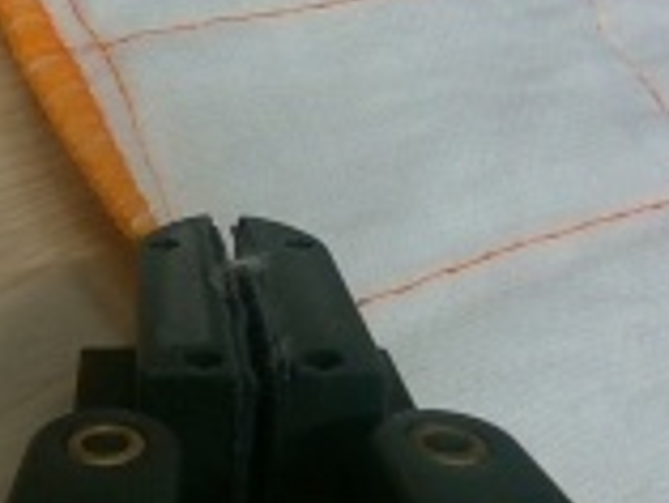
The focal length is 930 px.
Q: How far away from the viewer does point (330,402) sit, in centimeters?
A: The camera's distance to point (330,402) comes out to 7.8 centimeters.
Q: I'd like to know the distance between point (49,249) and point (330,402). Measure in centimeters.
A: Point (49,249) and point (330,402) are 5.1 centimeters apart.
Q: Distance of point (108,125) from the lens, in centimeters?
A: The range from the camera to point (108,125) is 12.3 centimeters.
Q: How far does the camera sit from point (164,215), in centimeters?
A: From the viewpoint of this photo, point (164,215) is 11.4 centimeters away.
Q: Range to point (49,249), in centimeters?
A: From the viewpoint of this photo, point (49,249) is 11.2 centimeters away.
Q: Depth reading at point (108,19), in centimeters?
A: The camera is separated from point (108,19) by 13.2 centimeters.
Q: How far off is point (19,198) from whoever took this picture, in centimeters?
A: The distance from the camera to point (19,198) is 11.4 centimeters.
